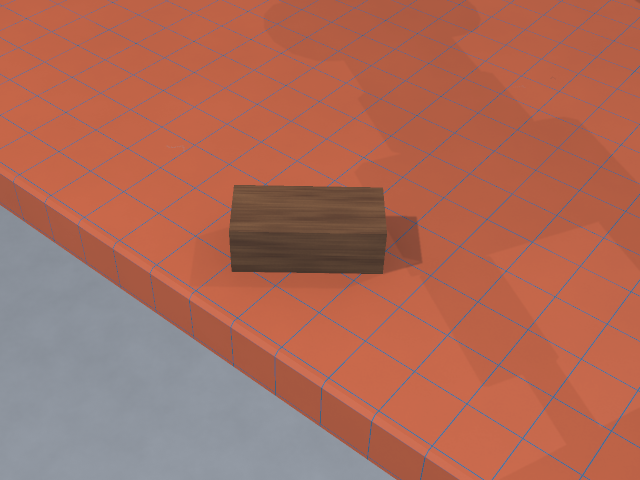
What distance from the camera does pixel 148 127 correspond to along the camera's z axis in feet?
1.454

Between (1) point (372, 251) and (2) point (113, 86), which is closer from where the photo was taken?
(1) point (372, 251)

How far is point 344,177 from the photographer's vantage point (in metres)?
0.418

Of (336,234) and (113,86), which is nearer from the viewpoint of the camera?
(336,234)

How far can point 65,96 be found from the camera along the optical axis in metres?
0.462

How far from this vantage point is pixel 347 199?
37.0 cm

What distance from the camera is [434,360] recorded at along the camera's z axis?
33.7cm

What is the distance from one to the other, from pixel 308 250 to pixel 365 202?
3.3 centimetres

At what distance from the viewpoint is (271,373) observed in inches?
13.72

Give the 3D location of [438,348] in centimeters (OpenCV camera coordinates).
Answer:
(4.7, 4.3, 34.1)

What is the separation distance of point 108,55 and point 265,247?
0.199m

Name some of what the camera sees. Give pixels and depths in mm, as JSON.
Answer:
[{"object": "block", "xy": [307, 229], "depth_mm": 355}]

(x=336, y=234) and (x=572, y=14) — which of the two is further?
(x=572, y=14)

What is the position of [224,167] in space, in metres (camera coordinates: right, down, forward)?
(-0.047, -0.036, 0.421)

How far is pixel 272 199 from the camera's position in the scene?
1.208 feet

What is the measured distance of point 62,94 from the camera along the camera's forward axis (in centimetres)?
46.3

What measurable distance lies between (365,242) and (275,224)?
38 mm

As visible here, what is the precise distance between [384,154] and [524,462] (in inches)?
7.13
